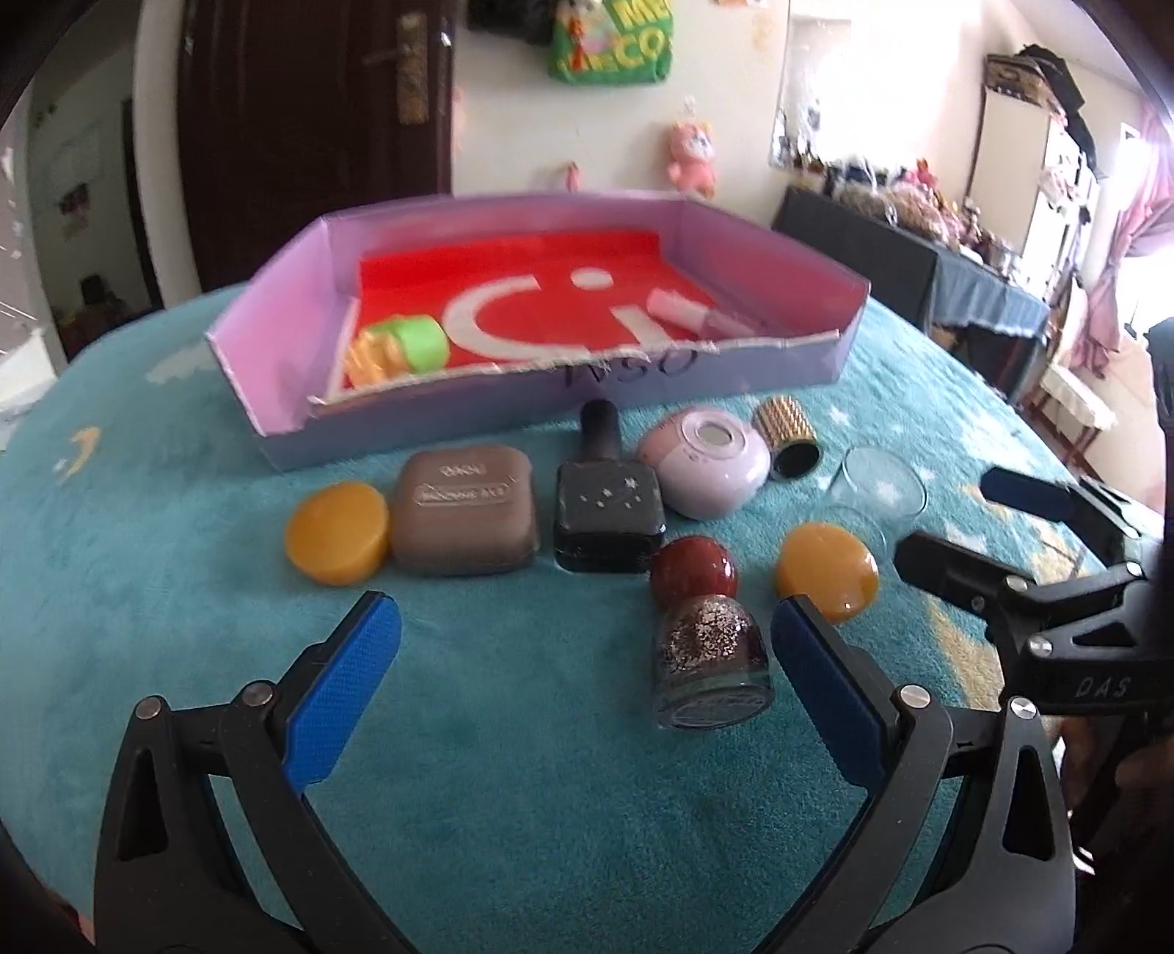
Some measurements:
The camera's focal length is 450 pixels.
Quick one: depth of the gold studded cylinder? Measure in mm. 176
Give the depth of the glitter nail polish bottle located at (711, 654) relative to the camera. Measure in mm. 96
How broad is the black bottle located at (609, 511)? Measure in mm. 32
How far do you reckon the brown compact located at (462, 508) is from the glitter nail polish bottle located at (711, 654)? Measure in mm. 83
